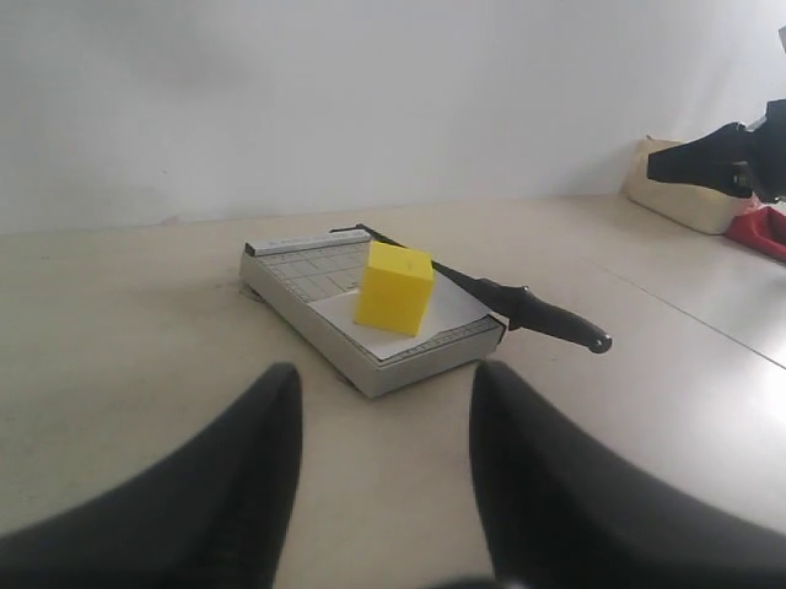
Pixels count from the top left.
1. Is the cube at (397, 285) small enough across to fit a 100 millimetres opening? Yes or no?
Yes
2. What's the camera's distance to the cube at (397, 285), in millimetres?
Approx. 524 millimetres
